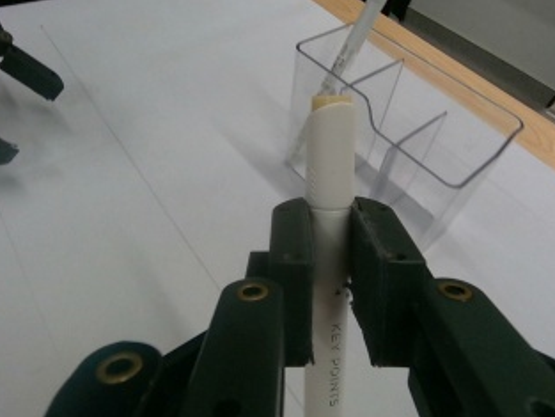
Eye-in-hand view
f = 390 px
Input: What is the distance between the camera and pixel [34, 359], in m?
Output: About 0.212 meters from the camera.
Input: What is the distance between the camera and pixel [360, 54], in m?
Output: About 0.269 meters from the camera.
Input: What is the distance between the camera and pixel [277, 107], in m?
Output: About 0.354 meters from the camera.
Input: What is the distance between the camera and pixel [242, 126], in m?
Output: About 0.335 meters from the camera.
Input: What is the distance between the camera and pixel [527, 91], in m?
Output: About 1.485 meters from the camera.
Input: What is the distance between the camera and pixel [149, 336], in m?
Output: About 0.223 meters from the camera.
